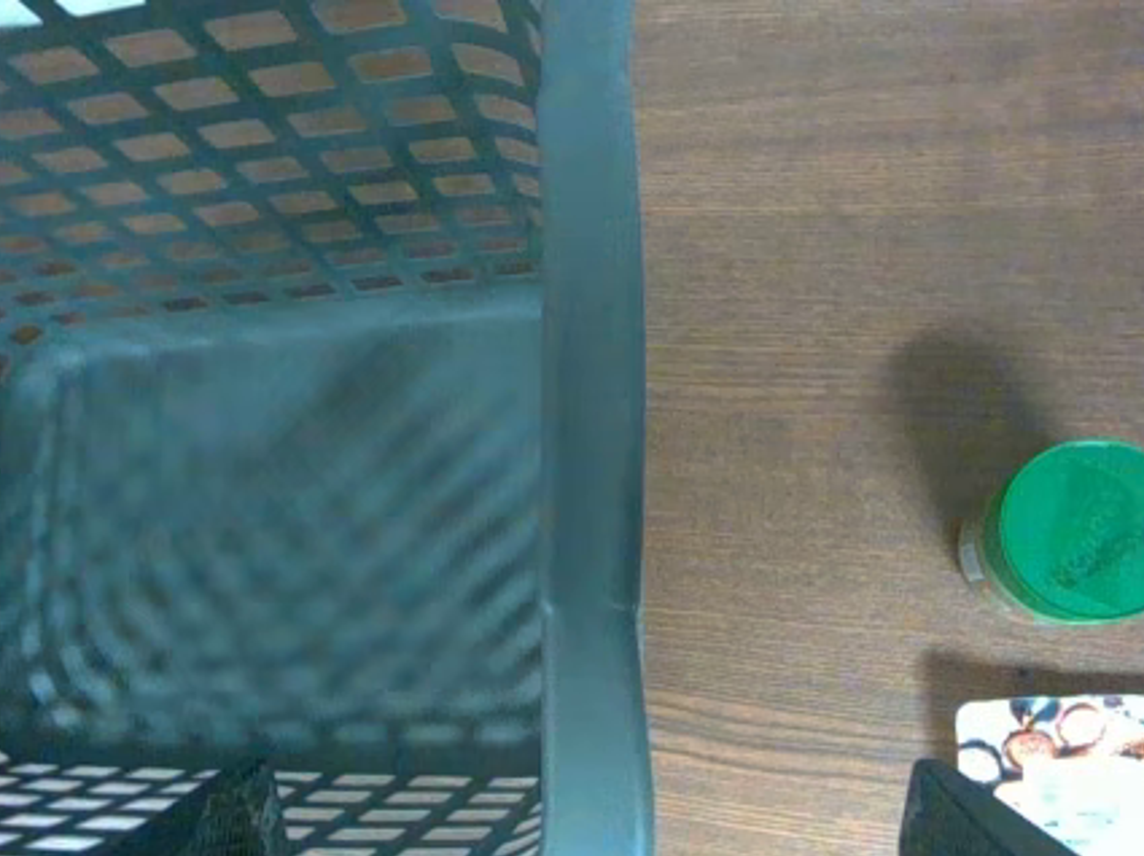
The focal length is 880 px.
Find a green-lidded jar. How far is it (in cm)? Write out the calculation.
Pixel: (1078, 542)
Opposite edges: (1078, 442), (1078, 623)
Size in the image = 623 - 442 = 181 px
Real size ≈ 6.5 cm
Distance from the camera = focal length * real size / size in the image = 880 * 6.5 / 181 = 31.6 cm
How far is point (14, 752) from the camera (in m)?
0.45
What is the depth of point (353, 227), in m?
0.40
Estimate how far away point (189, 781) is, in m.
0.41
